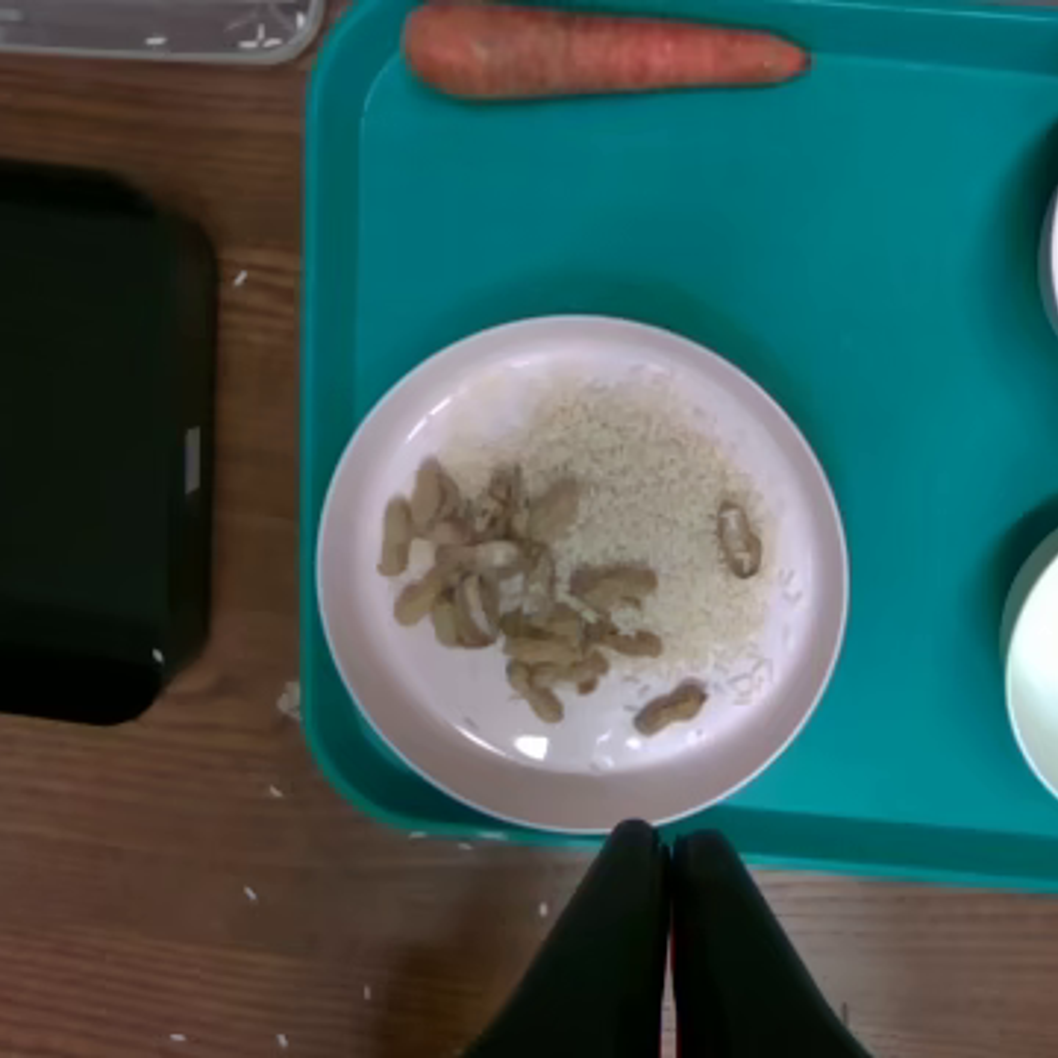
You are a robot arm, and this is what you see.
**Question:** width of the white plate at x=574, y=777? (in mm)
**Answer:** 187mm

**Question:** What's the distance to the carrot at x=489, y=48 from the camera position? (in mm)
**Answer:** 294mm

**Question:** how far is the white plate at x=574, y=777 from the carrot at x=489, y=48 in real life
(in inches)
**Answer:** 10in

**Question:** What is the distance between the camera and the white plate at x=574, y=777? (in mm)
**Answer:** 363mm

